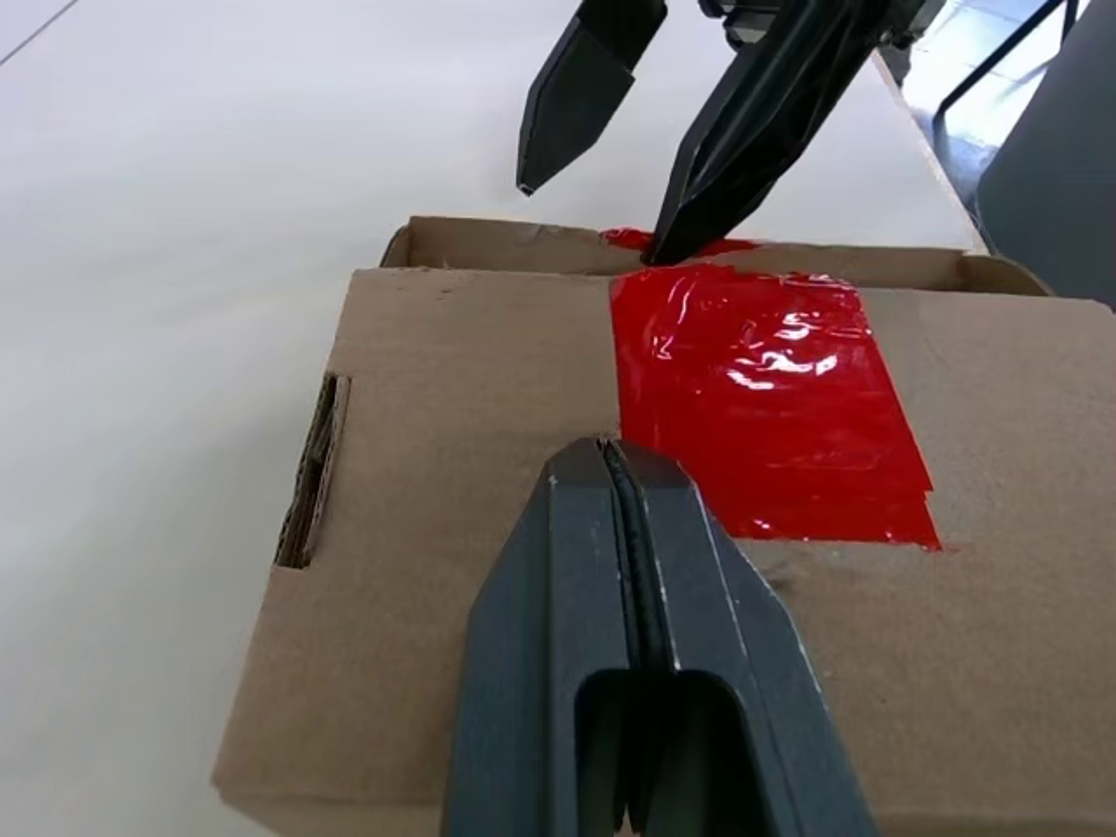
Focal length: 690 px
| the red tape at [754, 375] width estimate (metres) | 0.047 |
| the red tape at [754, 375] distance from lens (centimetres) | 11.6 |
